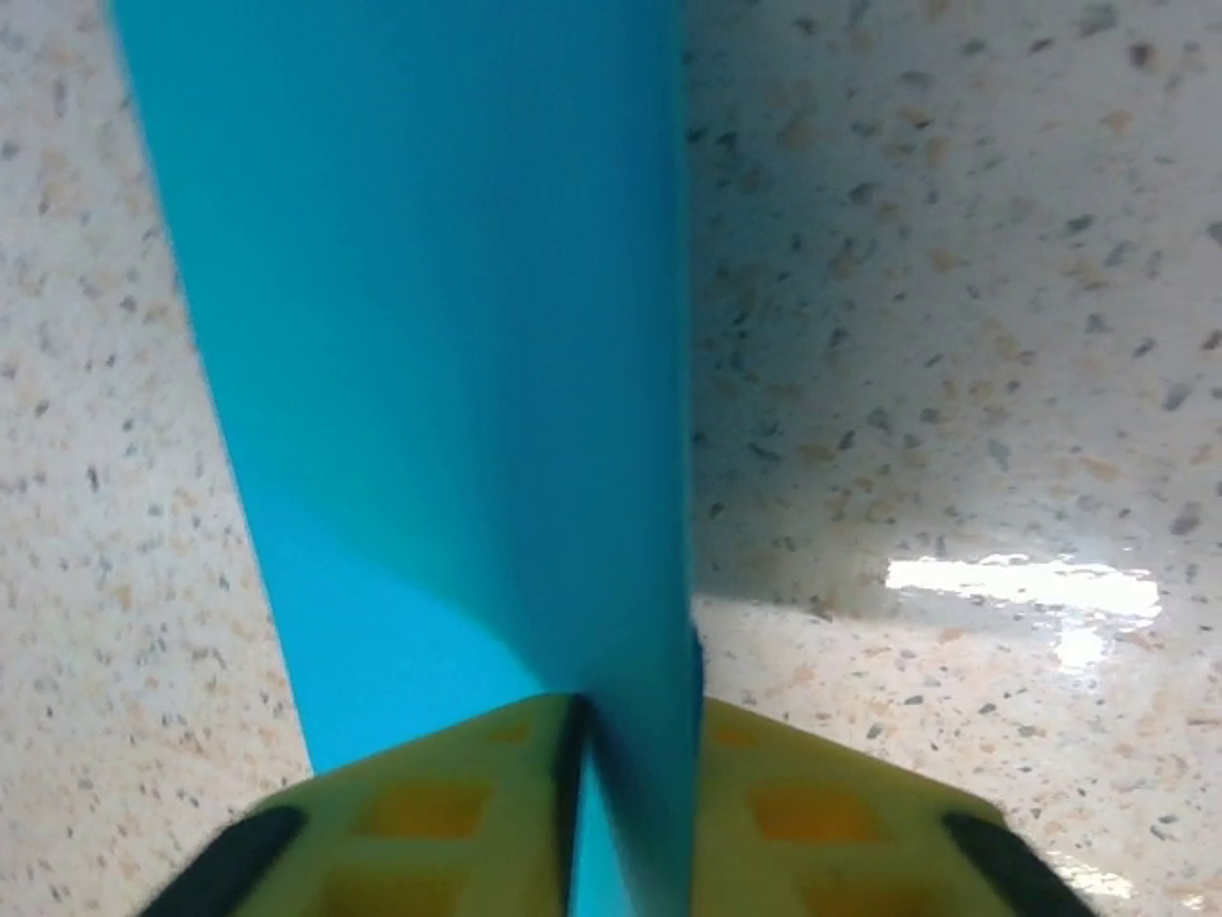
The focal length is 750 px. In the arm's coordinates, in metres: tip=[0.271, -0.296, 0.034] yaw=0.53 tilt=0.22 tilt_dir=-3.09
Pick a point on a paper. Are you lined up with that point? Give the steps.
Paper: at (440, 344)
Going straight down, the gripper lands at: (621, 730)
Gap right in the image ≈ -0.029 m
Gap up in the image ≈ 0.044 m
Image right, in the arm's axes = (cos(yaw), sin(yaw)) = (cos(0.53), sin(0.53)) = (0.863, 0.506)
Image up, in the arm's axes = (-sin(yaw), cos(yaw)) = (-0.506, 0.863)
Move = gap right · image right + gap up · image up = -0.029 · (0.863, 0.506) + 0.044 · (-0.506, 0.863) = (-0.047, 0.023) m
Goal = tip + move = (0.271, -0.296) + (-0.047, 0.023) = (0.224, -0.273) m
Length of the move = √((-0.047)² + 0.023²) = 0.052 m
Lined up (within 0.02 m)? 0.052 ≥ 0.02, so no
